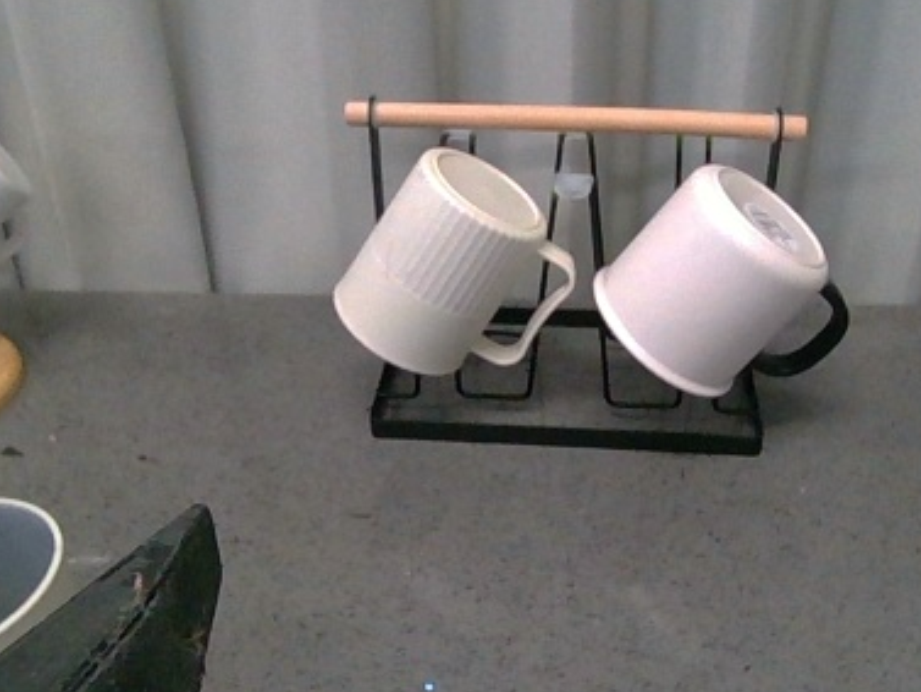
1. quick check: the cup seen at (423, 289) left or right of the tool tip
Left.
2. How far must you still advance to be level with the cup seen at (423, 289)?
About 35.6 cm.
